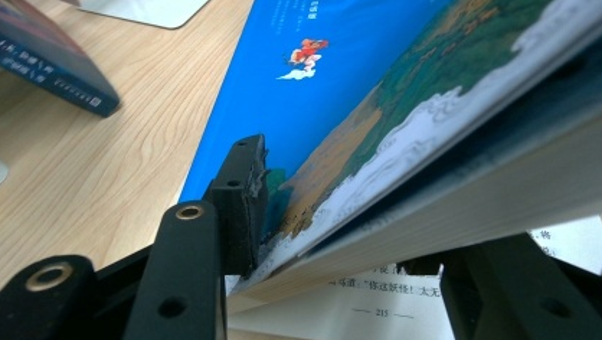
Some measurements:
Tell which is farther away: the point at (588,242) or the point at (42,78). the point at (42,78)
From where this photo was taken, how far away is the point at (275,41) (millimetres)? 185 mm
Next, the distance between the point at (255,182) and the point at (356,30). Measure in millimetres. 129 mm
